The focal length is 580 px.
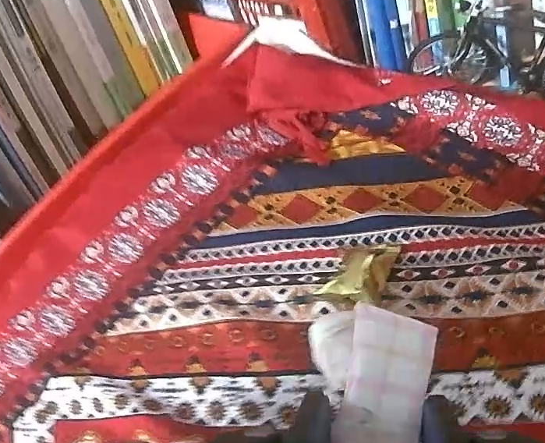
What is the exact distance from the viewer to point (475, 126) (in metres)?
0.41

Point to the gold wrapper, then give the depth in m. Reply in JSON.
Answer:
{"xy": [358, 272], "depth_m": 0.348}

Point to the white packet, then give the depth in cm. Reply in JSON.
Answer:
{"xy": [387, 384], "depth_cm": 13.1}

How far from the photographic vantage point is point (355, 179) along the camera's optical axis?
41.7 cm

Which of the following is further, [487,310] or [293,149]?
[293,149]

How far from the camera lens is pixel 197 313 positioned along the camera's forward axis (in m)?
0.38

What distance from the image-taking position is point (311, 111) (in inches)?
18.29

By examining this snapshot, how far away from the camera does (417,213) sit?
1.236 ft

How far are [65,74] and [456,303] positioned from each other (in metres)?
0.43

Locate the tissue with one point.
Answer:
(325, 342)

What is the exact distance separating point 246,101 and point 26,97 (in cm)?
21.4

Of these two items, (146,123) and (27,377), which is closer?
(27,377)

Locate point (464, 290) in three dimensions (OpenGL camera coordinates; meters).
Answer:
(0.112, -0.040, -0.328)

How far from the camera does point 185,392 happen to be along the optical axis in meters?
0.35

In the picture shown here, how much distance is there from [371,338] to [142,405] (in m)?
0.25

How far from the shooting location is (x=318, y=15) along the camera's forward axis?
46.7 centimetres

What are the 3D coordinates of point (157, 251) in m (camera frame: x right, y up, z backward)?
(-0.087, -0.022, -0.435)

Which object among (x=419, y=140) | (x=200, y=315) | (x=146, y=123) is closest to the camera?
(x=200, y=315)

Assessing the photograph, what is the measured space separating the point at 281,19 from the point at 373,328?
439 mm

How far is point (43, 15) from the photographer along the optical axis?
50.7 cm
